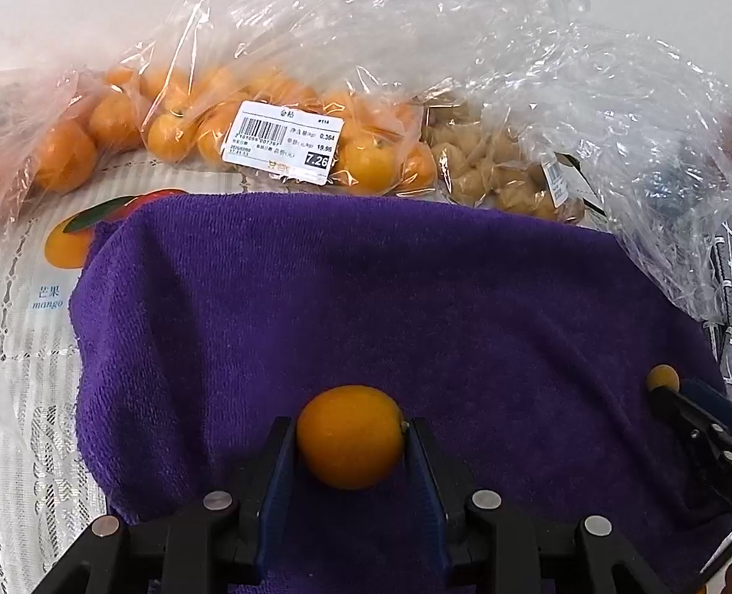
By my estimate, the purple towel @ x=388, y=305 is 16.5 cm from the camera.
By my estimate, the kumquat @ x=351, y=437 is 10.3 cm from the camera.
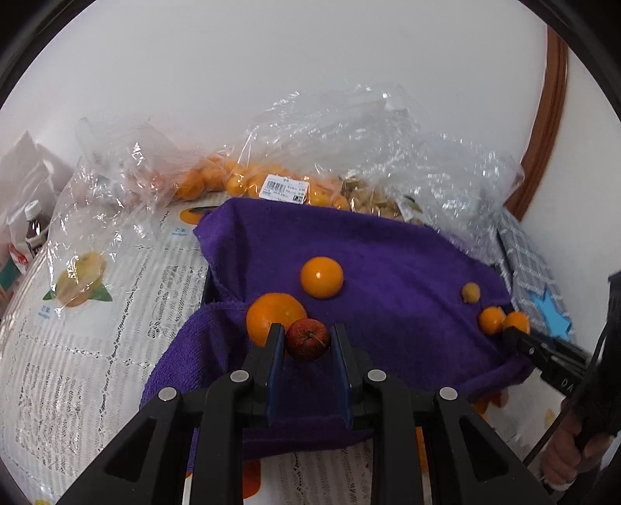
By my estimate, the point at x=279, y=415 is 12.3 cm from the camera.
By my estimate, the purple towel @ x=387, y=272 is 24.8 cm from the camera.
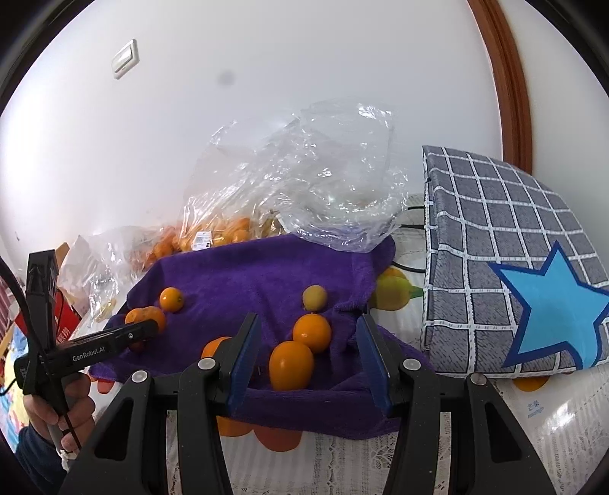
By my estimate, the checked cushion @ x=506, y=244 is 18.4 cm from the camera.
By my estimate, the yellowish fruit @ x=315, y=298 is 21.4 cm from the camera.
